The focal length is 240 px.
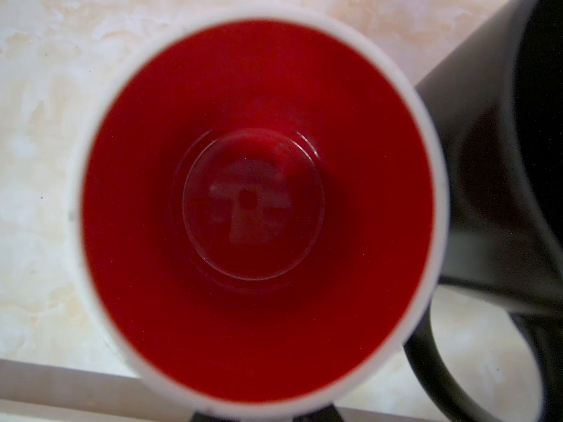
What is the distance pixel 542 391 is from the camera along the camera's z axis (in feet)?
0.480

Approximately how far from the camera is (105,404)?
0.388 ft

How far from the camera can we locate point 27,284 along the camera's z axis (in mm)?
121

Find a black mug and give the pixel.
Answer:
[522,183]

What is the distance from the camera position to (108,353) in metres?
0.123

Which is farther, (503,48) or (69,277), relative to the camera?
(69,277)

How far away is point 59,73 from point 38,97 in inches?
0.71

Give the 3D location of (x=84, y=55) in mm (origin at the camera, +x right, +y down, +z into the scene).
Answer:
(-120, -88, 131)

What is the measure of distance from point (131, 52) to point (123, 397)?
0.596 ft

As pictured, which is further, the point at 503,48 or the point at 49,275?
the point at 49,275

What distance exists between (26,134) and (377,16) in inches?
8.83

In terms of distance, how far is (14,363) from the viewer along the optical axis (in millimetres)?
118

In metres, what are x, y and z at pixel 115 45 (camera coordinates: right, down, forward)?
(-0.101, -0.094, 0.133)

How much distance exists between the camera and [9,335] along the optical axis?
0.389ft

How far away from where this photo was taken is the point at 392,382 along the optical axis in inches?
5.44

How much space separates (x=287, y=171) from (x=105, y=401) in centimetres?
14.5

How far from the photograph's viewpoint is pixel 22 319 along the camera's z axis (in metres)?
0.120
